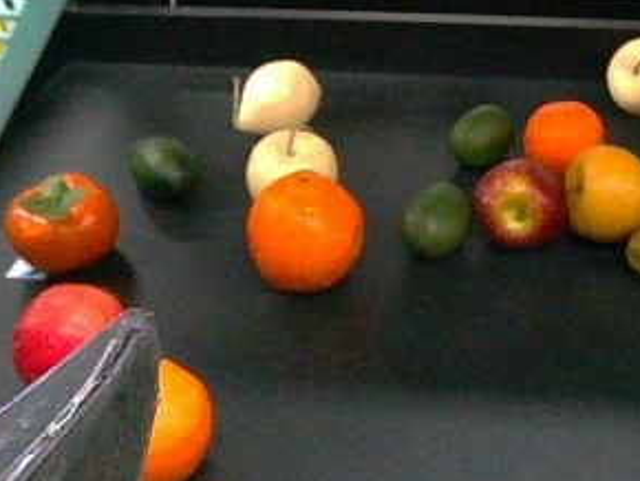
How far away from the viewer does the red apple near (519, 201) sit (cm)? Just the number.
75.0
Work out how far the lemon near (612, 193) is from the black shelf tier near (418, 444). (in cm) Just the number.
28.7
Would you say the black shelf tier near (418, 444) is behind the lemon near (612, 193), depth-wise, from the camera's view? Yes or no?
No.
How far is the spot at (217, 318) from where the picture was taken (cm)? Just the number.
74.6
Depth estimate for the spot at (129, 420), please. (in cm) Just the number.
9.8
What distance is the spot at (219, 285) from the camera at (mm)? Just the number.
779
